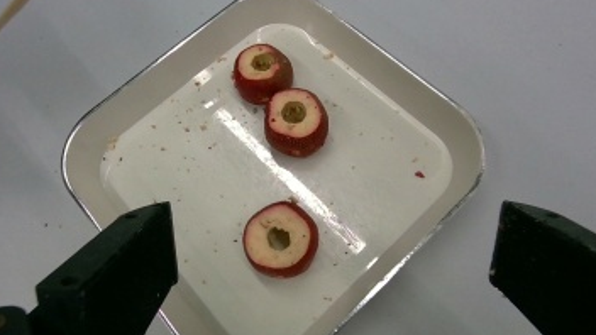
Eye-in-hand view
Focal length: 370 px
[request] Should the operator aim the camera further left or right to push the tray near (166, 144) out of the frame sooner?
[a] right [b] left
[reply] a
[request] Hit the tray near (166, 144) sideways toward the nearest side edge of the frame. Which way is that, right or left?
[a] right [b] left
[reply] b
